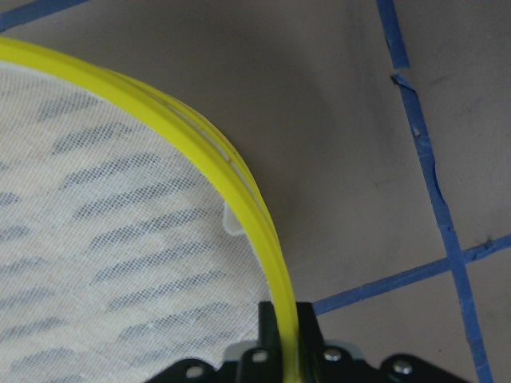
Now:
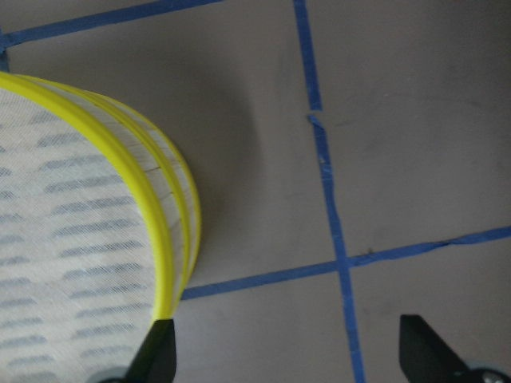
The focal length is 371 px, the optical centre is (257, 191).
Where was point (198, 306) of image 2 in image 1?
hidden
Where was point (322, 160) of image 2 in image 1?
[417, 132]
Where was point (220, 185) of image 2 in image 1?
[290, 181]
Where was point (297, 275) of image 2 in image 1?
[401, 283]
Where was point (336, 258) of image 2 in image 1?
[447, 254]
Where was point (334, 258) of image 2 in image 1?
[445, 255]
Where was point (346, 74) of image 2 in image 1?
[436, 15]
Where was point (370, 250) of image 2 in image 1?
[488, 239]
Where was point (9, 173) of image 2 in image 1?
[21, 200]
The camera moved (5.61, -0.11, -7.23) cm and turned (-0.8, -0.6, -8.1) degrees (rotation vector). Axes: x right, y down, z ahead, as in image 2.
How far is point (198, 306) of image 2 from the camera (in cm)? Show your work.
Same point in image 1: hidden, so can't triangulate
Estimated depth: about 33.1 cm
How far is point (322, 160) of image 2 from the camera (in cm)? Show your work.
Same point in image 1: (417, 132)
Lens distortion: small
Corrected for the turn = (417, 132) rotated by (0.8, 0.6, 8.1) degrees = (429, 150)
Shift in x = 429 - 322 = 107 px
Pixels from centre = 429 - 257 = 172 px
Depth = (focal length * move right - pixels from centre * move ahead) / shift = (371 * 5.61 - 172 * (-7.23)) / 107 = (2081.31 - (-1243.56)) / 107 = 3324.87 / 107 = 31.1 cm
